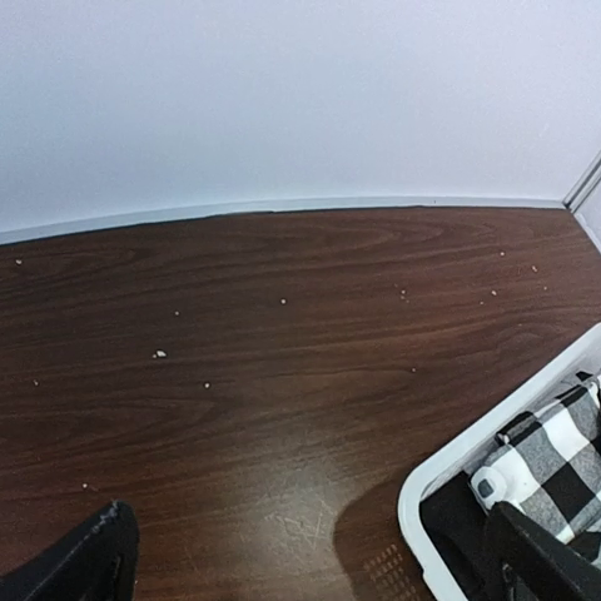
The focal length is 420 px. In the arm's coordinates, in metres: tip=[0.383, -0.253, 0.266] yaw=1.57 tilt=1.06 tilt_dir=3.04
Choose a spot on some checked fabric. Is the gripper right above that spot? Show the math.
Checked fabric: pixel (594, 463)
Where the gripper would land: (249, 561)
Gap right in the image: about 0.262 m
Gap up in the image: about 0.051 m
Image right, in the arm's axes = (cos(yaw), sin(yaw)) = (cos(1.57), sin(1.57)) = (0.001, 1.000)
Image up, in the arm's axes = (-sin(yaw), cos(yaw)) = (-1.000, 0.001)
Move = gap right * image right + gap up * image up = 0.262 * (0.001, 1.000) + 0.051 * (-1.000, 0.001) = (-0.051, 0.262) m
Goal = tip + move = (0.383, -0.253) + (-0.051, 0.262) = (0.332, 0.009) m
Distance to move = sqrt((-0.051)^2 + 0.262^2) = 0.267 m
Lined up (within 0.02 m)? 0.267 >= 0.02, so no
